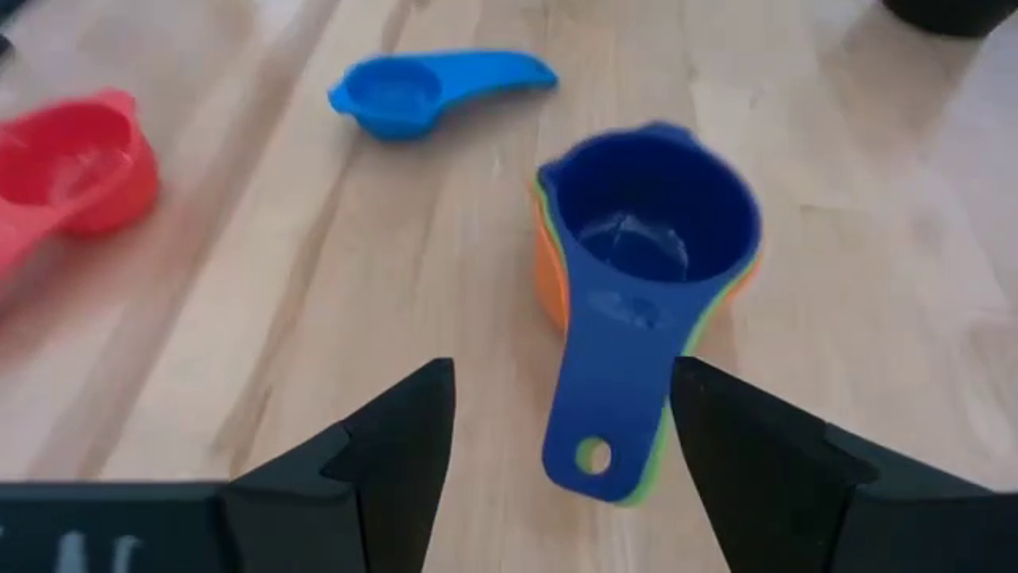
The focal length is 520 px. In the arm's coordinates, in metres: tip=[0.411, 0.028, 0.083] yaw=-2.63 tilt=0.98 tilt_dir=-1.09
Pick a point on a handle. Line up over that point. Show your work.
Handle: pixel (598, 397)
Spot straight below the gripper: (544, 438)
Error right in the image ≈ 0.015 m
Error up in the image ≈ 0.011 m
Image right, in the arm's axes = (cos(yaw), sin(yaw)) = (cos(-2.63), sin(-2.63)) = (-0.872, -0.490)
Image up, in the arm's axes = (-sin(yaw), cos(yaw)) = (0.490, -0.872)
Move = error right * image right + error up * image up = 0.015 * (-0.872, -0.490) + 0.011 * (0.490, -0.872) = (-0.008, -0.017) m
Goal = tip + move = (0.411, 0.028) + (-0.008, -0.017) = (0.403, 0.011) m
Distance to move = sqrt((-0.008)^2 + (-0.017)^2) = 0.019 m
Already lined up (within 0.02 m)? 0.019 < 0.02, so yes
